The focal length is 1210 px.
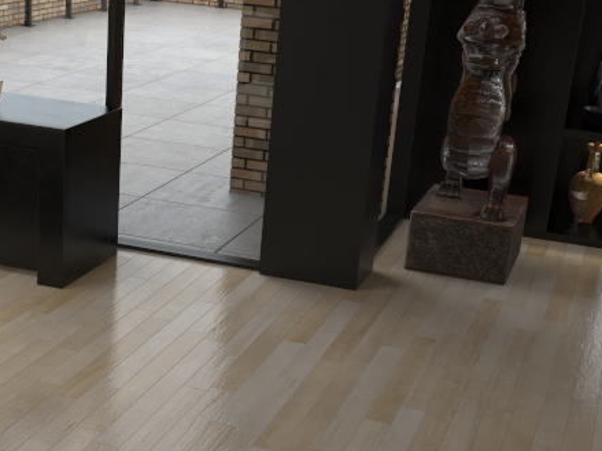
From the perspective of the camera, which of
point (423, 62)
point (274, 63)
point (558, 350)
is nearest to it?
point (558, 350)

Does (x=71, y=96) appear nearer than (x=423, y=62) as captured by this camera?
Yes

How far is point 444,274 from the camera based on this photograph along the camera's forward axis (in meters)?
6.19

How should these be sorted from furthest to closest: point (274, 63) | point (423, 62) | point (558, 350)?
point (423, 62) > point (274, 63) > point (558, 350)

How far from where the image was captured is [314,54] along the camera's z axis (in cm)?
563

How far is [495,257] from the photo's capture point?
610 cm

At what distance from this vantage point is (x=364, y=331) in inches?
210

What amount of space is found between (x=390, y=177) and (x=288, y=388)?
8.06 feet

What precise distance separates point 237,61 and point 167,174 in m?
0.68

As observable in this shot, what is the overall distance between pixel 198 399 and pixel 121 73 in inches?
84.8

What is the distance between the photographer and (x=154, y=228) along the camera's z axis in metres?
6.18

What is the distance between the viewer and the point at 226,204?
6.03 meters

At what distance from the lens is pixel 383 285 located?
19.6 ft

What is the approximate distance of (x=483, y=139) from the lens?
20.0ft

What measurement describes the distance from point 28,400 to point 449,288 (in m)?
2.43

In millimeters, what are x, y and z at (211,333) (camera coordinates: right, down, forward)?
(-379, 461, 5129)

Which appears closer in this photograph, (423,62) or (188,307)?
(188,307)

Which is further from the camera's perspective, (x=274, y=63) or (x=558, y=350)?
(x=274, y=63)

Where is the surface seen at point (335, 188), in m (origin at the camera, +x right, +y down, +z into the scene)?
(0.16, -0.17, 5.75)

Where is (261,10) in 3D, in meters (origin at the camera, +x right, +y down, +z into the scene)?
(-0.19, -0.99, 5.76)

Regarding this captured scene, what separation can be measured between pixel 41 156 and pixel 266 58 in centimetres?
118

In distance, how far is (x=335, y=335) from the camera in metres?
5.25

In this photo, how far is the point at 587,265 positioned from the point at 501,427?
2.32 m
